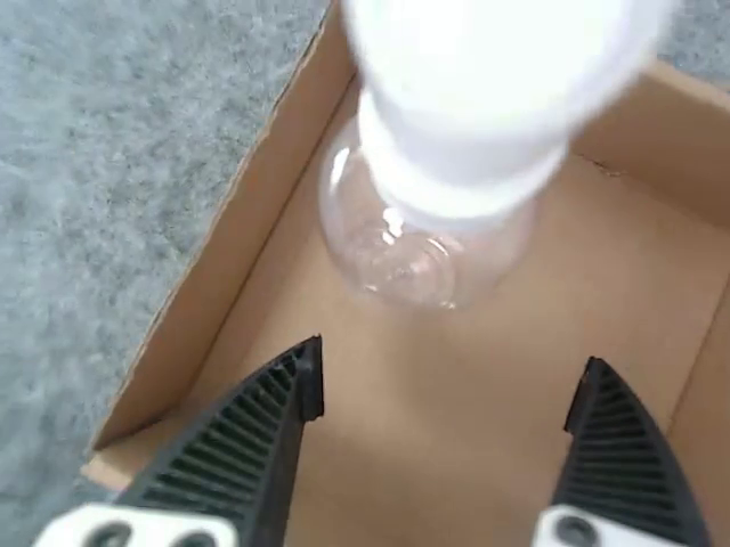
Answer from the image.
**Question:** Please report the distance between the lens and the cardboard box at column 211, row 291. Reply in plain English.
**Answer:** That's 14.9 centimetres.

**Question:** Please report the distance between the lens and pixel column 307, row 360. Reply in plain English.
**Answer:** That's 11.8 centimetres.

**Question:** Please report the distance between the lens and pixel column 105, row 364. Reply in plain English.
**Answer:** That's 17.2 centimetres.

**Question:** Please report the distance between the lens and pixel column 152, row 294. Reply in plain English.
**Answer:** That's 17.7 centimetres.

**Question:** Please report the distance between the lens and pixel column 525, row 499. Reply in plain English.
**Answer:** That's 16.7 centimetres.

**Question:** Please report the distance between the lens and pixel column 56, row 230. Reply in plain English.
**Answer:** That's 18.0 centimetres.

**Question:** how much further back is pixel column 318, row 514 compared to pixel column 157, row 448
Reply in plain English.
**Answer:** It's 2.1 centimetres farther away.

